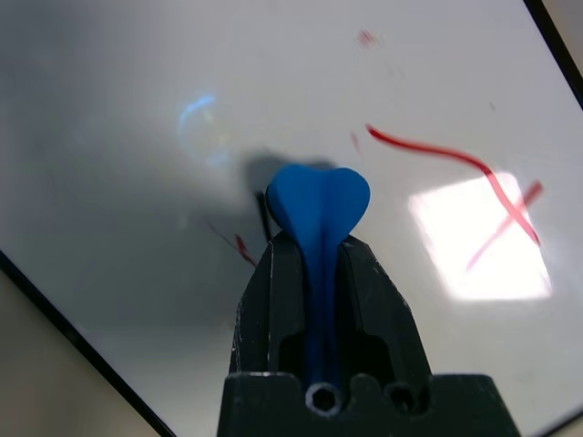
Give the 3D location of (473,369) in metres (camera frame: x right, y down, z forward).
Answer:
(0.073, 0.059, 0.139)

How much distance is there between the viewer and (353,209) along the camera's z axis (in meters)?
0.112

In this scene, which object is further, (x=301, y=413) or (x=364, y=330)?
(x=364, y=330)

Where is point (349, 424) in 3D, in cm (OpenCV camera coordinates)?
(1.0, 3.3, 5.6)

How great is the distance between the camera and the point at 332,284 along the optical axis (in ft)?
0.343

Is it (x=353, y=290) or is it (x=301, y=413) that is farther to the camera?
(x=353, y=290)

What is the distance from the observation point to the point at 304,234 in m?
0.108

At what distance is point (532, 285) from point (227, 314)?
0.382 feet

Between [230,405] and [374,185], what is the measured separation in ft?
0.302

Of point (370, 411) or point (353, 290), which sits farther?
point (353, 290)

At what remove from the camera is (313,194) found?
112mm

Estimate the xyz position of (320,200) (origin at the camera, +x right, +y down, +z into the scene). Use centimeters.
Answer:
(1.1, -0.6, 11.2)

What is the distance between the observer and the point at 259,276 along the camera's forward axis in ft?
0.314

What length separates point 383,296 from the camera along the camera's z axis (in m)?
0.090

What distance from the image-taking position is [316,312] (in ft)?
0.332

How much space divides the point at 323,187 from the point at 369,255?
0.026m

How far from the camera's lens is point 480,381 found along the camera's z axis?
63 millimetres

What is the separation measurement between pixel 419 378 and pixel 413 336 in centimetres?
1.0

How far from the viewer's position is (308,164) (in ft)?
0.420

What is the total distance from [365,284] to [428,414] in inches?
1.51

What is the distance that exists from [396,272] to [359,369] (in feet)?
0.186
